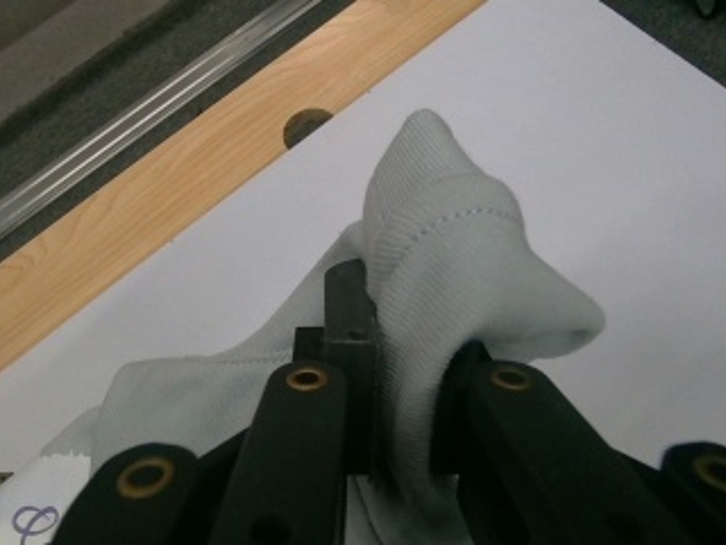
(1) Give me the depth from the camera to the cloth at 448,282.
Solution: It's 8.3 centimetres away.
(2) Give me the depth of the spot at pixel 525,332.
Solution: It's 9.0 centimetres away.
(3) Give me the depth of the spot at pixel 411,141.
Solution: It's 10.1 centimetres away.
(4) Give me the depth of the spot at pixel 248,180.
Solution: It's 41.4 centimetres away.
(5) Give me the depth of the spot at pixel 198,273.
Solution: It's 36.3 centimetres away.
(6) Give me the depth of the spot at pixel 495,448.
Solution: It's 6.3 centimetres away.
